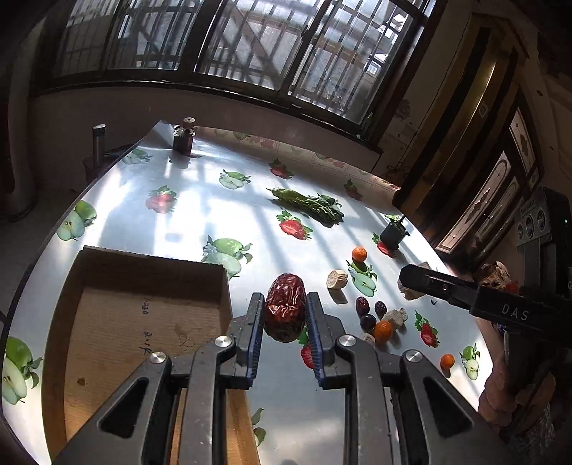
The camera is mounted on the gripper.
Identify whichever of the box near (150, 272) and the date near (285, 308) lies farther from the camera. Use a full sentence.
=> Given the box near (150, 272) and the date near (285, 308), the farther one from the lens is the box.
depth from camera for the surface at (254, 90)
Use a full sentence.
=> The surface at (254, 90) is at a depth of 107.7 centimetres.
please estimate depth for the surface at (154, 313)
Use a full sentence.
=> From the viewpoint of this photo, the surface at (154, 313) is 21.3 centimetres away.
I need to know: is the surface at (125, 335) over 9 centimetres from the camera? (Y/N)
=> Y.
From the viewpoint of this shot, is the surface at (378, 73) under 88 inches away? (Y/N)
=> Y.
